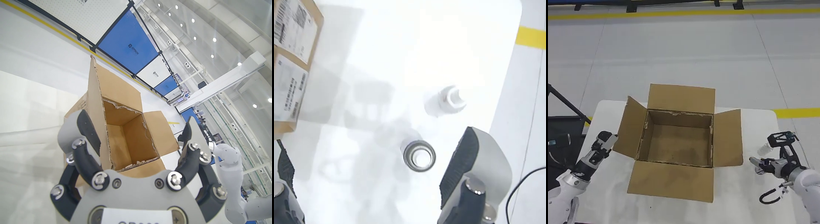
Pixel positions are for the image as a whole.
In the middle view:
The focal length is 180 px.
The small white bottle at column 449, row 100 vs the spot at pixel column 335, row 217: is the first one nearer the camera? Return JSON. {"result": true}
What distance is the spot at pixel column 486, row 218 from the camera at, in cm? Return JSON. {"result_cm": 7.5}
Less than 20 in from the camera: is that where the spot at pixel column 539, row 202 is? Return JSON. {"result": false}
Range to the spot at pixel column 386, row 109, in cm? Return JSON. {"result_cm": 34.2}
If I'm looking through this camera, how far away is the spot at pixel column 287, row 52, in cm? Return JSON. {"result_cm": 23.8}
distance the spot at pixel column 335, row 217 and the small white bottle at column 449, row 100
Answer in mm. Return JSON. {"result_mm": 310}
